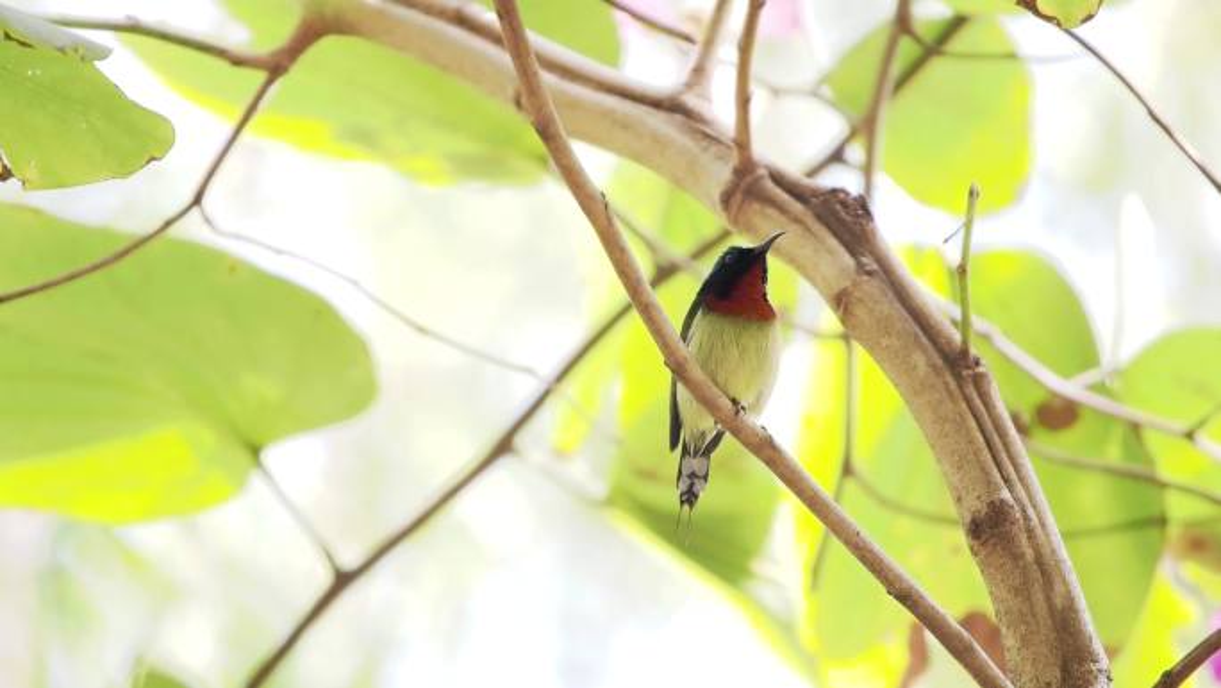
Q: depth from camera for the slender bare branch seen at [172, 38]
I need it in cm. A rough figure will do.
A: 72 cm.
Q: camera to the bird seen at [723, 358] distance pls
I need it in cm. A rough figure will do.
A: 77 cm.
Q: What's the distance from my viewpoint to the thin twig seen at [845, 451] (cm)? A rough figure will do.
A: 76 cm.
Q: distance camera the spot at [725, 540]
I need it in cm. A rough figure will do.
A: 81 cm.
